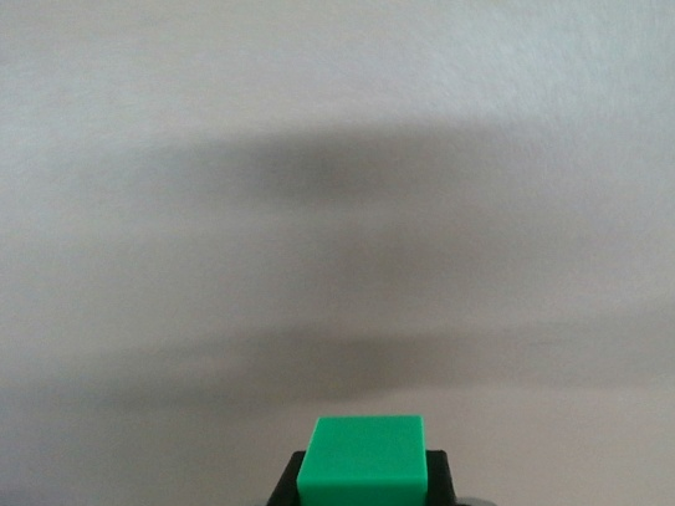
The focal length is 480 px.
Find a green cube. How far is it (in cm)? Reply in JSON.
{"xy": [363, 478], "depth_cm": 12.5}
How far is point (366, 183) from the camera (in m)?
0.221
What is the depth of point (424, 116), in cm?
20.8
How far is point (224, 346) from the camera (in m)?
0.258
